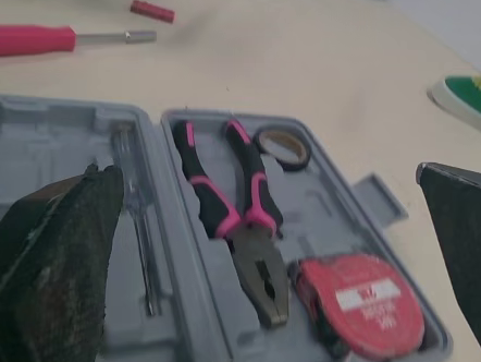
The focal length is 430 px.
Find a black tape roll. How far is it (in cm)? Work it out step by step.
Position in the image: (271, 140)
Endpoints: (264, 128), (307, 163)
Apparent span = sqrt((307 - 264)^2 + (163 - 128)^2) = 55 px
Real span ≈ 4.3 cm
Depth = focal length * real span / apparent span = 430 * 4.3 / 55 = 33.6 cm
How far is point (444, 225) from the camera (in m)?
0.090
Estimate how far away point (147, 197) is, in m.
0.234
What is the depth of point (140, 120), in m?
0.275
